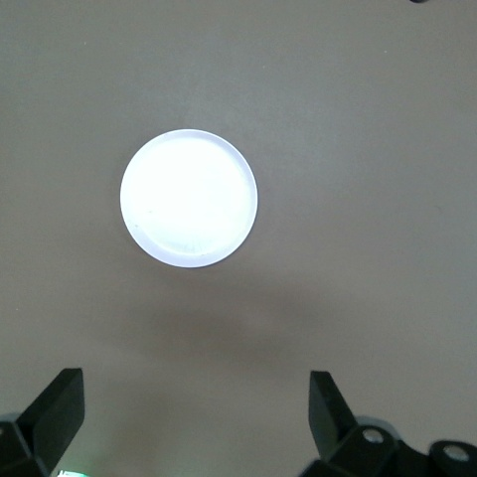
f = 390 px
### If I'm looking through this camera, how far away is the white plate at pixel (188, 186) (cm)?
53.1cm

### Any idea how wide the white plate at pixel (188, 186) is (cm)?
18.7cm

